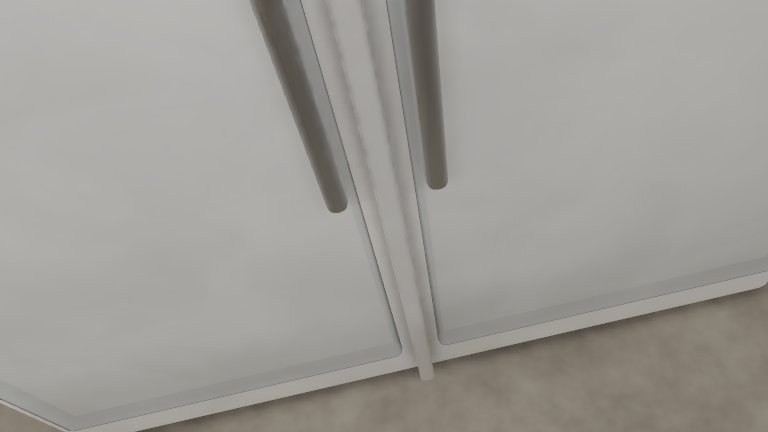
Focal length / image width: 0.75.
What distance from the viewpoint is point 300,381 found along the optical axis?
5.514 feet

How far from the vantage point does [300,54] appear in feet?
2.173

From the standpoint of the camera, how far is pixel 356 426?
1.702 m

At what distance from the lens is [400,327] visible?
1.511 m

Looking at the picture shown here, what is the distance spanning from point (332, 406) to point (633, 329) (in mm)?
943

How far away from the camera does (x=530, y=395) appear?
1684 millimetres

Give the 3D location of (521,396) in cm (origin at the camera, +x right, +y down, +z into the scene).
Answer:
(40.2, 52.7, 168.6)

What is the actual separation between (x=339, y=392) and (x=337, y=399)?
0.022 m

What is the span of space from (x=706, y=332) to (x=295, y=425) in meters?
1.257

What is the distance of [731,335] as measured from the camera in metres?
1.703

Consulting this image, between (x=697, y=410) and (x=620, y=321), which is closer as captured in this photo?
(x=697, y=410)

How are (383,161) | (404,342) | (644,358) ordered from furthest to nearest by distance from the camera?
(644,358)
(404,342)
(383,161)

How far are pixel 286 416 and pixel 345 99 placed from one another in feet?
3.976

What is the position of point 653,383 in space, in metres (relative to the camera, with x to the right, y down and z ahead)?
(0.773, 0.481, 1.656)

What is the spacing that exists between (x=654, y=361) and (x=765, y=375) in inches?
11.46

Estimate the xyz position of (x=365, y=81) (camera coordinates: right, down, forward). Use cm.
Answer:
(-2.4, -17.2, 74.0)

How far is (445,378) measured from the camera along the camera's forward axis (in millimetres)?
1747

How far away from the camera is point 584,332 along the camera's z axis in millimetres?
1769

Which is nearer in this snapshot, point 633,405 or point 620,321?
point 633,405

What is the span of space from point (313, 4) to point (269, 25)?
127mm

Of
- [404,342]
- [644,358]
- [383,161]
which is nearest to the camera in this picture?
[383,161]

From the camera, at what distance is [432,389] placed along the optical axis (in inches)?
68.26

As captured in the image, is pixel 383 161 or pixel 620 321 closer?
pixel 383 161
